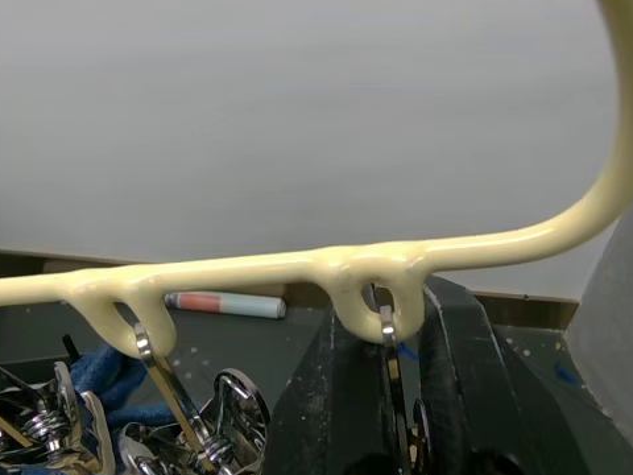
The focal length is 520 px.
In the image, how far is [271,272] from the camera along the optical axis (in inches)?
3.01

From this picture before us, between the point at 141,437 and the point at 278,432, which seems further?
the point at 141,437

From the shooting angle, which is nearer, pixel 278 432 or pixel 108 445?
pixel 278 432

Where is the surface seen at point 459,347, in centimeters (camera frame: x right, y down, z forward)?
(2.0, 1.6, 7.2)

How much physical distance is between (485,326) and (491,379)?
0.035 ft

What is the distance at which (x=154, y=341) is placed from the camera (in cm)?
9.3

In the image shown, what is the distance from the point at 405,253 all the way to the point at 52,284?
0.196 feet

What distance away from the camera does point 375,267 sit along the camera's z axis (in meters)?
0.073

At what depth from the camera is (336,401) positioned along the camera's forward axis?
0.066 m

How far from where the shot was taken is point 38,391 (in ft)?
0.328

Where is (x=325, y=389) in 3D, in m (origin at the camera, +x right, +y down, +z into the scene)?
(0.001, 0.020, 0.068)

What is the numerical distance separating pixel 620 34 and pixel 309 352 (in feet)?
0.197

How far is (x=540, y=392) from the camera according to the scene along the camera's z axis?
0.066 meters

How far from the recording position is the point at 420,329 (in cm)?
8.3

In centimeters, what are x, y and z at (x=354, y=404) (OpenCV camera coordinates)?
(0.5, 2.1, 6.6)

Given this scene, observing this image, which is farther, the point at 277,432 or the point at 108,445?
the point at 108,445

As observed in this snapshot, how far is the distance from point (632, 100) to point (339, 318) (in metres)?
0.050

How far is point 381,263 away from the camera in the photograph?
0.073m

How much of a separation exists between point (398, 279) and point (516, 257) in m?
0.017

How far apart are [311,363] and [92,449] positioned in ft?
0.184

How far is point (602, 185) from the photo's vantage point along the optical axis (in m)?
0.067
